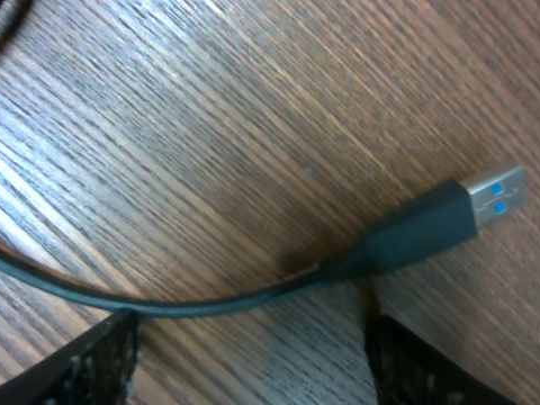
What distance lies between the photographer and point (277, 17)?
3.30 inches

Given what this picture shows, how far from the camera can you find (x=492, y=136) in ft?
0.299

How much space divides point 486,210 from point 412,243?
0.070 ft

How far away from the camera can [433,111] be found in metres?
0.089

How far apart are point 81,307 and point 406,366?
83 millimetres

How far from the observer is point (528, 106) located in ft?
0.295

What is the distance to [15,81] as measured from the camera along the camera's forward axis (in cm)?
8.4

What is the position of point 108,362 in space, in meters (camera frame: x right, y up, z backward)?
(-0.035, -0.035, -0.077)

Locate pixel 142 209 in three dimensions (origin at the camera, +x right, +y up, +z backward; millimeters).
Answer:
(-33, -2, -93)

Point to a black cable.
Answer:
[32,276]

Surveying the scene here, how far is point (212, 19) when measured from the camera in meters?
0.083

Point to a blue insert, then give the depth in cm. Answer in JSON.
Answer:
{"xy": [500, 206], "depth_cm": 9.4}

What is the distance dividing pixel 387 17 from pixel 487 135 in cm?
3.8

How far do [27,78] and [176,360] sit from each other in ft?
0.271

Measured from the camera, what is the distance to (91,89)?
0.280ft

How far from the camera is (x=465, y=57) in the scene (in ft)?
0.286
